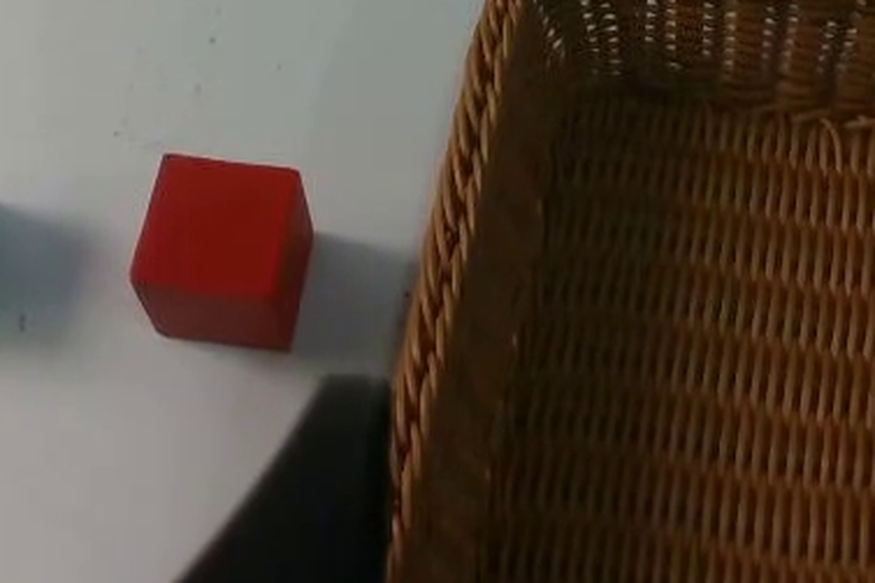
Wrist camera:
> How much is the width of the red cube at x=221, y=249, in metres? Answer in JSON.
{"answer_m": 0.062}
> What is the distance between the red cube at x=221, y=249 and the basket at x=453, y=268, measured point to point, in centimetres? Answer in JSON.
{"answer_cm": 8.1}
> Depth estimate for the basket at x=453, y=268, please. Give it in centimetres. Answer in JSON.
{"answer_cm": 45.7}
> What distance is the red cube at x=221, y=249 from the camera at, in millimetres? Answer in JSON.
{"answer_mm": 476}
